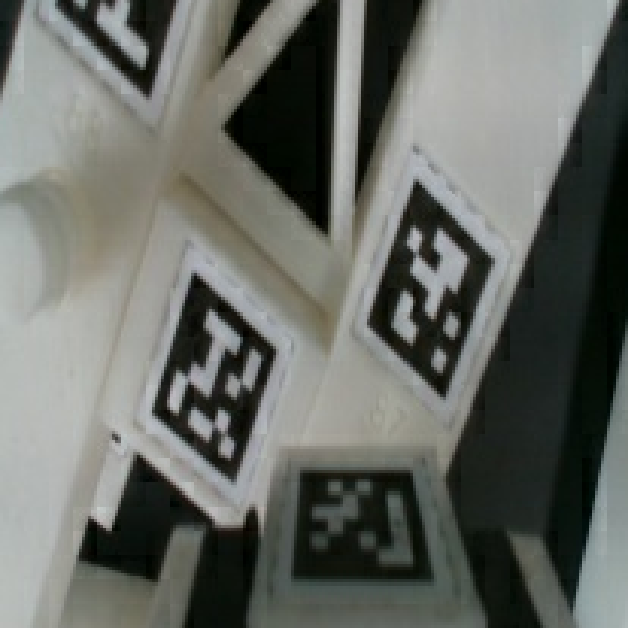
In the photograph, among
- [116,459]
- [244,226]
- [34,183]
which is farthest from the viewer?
[116,459]

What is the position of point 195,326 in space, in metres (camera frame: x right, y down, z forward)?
(-0.026, 0.001, 0.104)

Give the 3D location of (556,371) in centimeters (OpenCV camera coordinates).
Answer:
(10.6, 1.4, 21.0)

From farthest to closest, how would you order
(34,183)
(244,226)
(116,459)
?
(116,459) > (244,226) > (34,183)

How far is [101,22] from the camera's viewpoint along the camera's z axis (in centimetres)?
9.5

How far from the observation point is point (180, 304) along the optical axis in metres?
0.103

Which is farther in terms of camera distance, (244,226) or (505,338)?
(505,338)

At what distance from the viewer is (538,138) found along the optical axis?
3.99 inches

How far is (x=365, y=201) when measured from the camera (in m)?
0.119

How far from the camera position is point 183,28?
9.6 centimetres

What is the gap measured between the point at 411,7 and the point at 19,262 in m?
0.148

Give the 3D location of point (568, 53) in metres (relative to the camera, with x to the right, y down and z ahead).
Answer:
(0.053, -0.031, 0.099)

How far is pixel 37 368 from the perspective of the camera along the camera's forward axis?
103 mm

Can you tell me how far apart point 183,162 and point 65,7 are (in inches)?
1.08

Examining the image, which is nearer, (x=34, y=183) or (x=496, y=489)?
(x=34, y=183)

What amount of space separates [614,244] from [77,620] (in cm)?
23.9

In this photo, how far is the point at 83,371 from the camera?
0.339ft

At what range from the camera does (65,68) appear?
0.095m

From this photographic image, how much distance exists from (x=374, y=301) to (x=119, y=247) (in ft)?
0.178

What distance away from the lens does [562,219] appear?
7.90 inches

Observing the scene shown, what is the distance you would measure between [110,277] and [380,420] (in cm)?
6.1

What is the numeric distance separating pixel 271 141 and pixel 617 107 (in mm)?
142

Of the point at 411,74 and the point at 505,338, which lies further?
the point at 505,338
